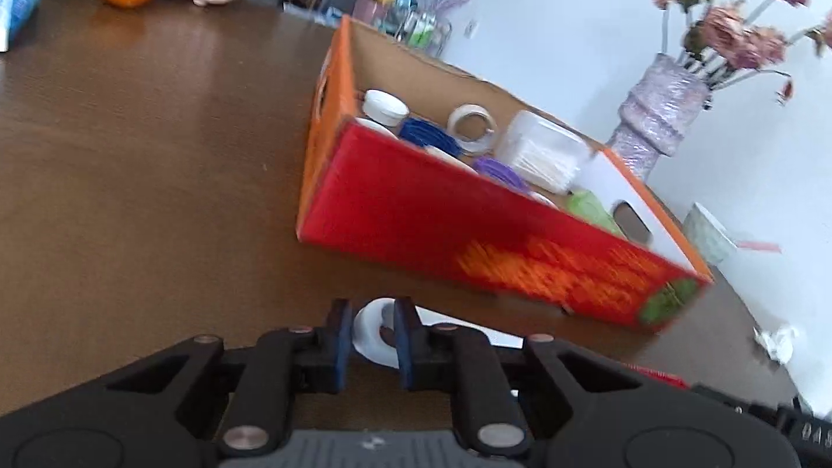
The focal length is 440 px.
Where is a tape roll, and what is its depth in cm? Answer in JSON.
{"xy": [480, 146], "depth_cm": 40.1}
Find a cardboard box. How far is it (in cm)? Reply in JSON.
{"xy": [379, 198], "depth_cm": 19.5}
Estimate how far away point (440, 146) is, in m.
0.336
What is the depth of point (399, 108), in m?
0.372
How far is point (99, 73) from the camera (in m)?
0.246
